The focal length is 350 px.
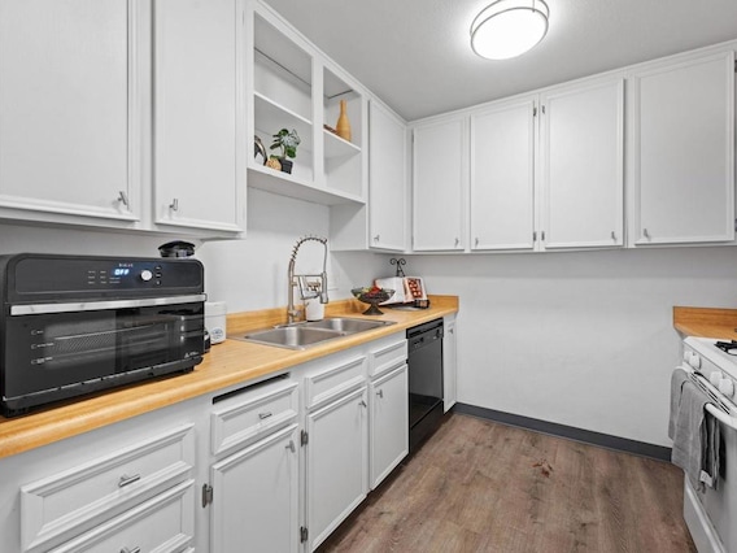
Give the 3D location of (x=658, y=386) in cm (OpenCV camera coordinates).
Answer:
(191, 72, 223)

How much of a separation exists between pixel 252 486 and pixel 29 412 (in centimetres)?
66

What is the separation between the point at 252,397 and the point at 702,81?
2.78 metres

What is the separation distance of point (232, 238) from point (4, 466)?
3.25 feet

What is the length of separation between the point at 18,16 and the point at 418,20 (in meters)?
1.50

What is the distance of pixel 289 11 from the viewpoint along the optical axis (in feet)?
5.56

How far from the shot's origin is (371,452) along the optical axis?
1.81 m

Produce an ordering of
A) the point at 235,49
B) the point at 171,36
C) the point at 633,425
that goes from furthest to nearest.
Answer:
1. the point at 633,425
2. the point at 235,49
3. the point at 171,36

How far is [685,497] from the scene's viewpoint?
1.57 metres

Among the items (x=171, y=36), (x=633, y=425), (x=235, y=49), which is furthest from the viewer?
(x=633, y=425)

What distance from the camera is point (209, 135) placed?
1389 millimetres

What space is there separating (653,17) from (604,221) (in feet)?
3.40

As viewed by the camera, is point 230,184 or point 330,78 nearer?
point 230,184

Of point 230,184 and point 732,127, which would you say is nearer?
point 230,184

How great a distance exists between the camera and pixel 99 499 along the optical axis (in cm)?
84

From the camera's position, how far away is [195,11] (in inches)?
52.6

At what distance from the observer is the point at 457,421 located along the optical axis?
2.83 metres

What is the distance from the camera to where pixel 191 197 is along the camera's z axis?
1.33m

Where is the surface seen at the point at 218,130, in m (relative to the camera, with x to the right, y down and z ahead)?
(-0.60, -0.58, 1.42)

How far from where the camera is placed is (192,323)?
3.84 feet

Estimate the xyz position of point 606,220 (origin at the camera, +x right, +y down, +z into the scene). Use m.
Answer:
(1.48, -0.35, 2.12)

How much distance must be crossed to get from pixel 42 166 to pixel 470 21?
5.99ft

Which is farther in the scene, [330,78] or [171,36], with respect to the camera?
[330,78]
